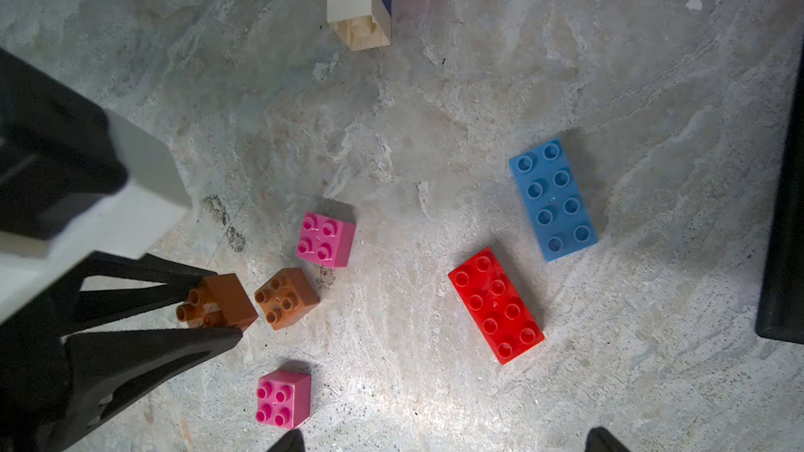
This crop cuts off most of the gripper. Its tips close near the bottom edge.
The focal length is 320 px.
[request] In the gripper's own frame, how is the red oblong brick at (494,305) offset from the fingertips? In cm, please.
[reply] right: 3.2cm; down: 2.3cm; forward: 10.4cm
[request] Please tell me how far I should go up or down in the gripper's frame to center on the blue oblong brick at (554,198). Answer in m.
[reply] up: 0.034m
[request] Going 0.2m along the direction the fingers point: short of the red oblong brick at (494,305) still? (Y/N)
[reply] N
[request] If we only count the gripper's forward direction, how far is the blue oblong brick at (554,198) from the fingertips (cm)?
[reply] 12.2cm
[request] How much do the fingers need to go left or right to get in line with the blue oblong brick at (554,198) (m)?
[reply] right: 0.065m
